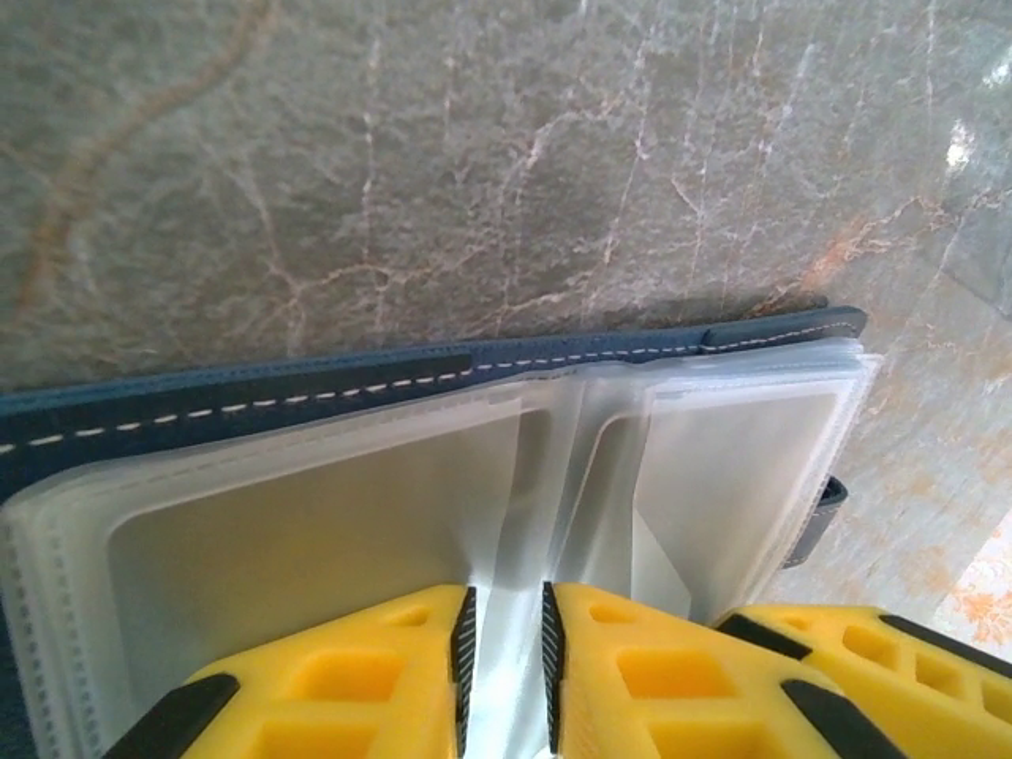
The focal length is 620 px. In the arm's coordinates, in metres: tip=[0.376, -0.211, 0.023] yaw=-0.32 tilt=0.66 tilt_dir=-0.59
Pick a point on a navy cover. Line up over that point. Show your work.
Navy cover: pixel (236, 404)
Spot straight below the gripper: (494, 598)
Error right in the picture ~ -0.025 m
Error up in the picture ~ 0.046 m
Picture right, in the arm's axes = (cos(yaw), sin(yaw)) = (cos(-0.32), sin(-0.32)) = (0.949, -0.315)
Picture up, in the arm's axes = (-sin(yaw), cos(yaw)) = (0.315, 0.949)
Move = error right * picture right + error up * picture up = -0.025 * (0.949, -0.315) + 0.046 * (0.315, 0.949) = (-0.009, 0.052) m
New position = tip + move = (0.376, -0.211) + (-0.009, 0.052) = (0.367, -0.159) m
Length of the move = sqrt((-0.009)**2 + 0.052**2) = 0.053 m
Lined up to begin with (within 0.02 m)? 0.053 >= 0.02, so no
